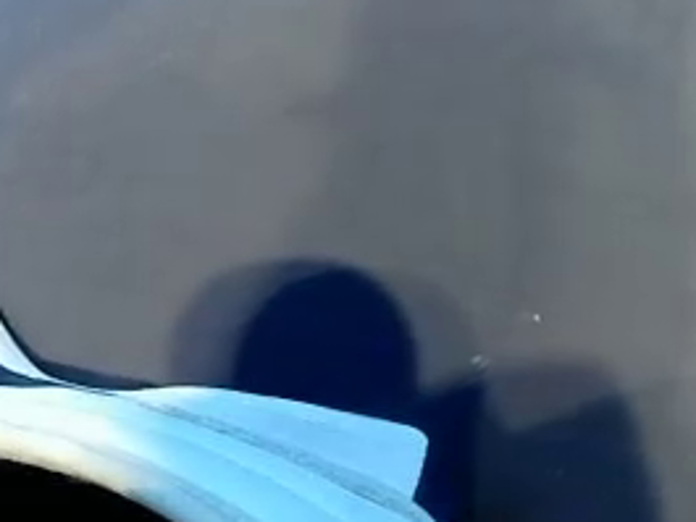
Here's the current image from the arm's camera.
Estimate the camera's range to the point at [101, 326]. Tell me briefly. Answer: The camera is separated from the point at [101, 326] by 16.2 cm.
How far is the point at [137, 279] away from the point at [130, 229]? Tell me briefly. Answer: The real-world distance between the point at [137, 279] and the point at [130, 229] is approximately 1.7 cm.
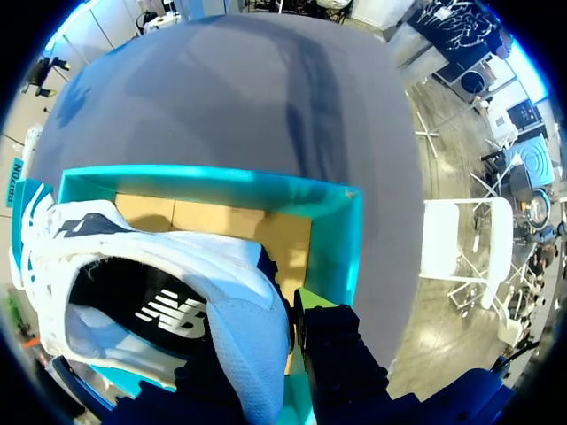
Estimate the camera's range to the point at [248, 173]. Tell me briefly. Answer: The camera is separated from the point at [248, 173] by 13.2 cm.
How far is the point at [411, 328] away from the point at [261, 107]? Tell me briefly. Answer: The real-world distance between the point at [411, 328] and the point at [261, 107] is approximately 175.0 cm.
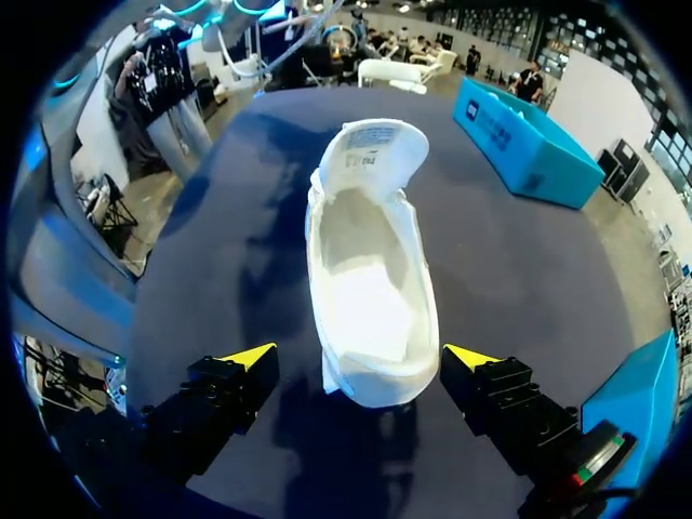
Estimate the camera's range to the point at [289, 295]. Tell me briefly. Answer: The camera is separated from the point at [289, 295] by 23.5 cm.
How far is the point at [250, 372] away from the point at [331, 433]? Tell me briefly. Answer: The real-world distance between the point at [250, 372] and the point at [331, 433] is approximately 14.7 cm.
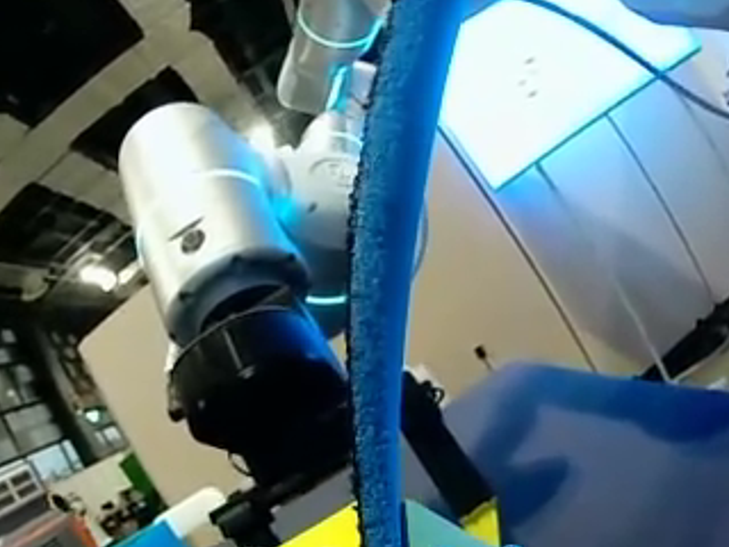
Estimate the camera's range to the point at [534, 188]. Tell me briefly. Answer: The camera is separated from the point at [534, 188] by 208.1 cm.
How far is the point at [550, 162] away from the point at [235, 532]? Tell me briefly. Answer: The real-world distance between the point at [550, 162] and the point at [235, 532] is approximately 219.1 cm.
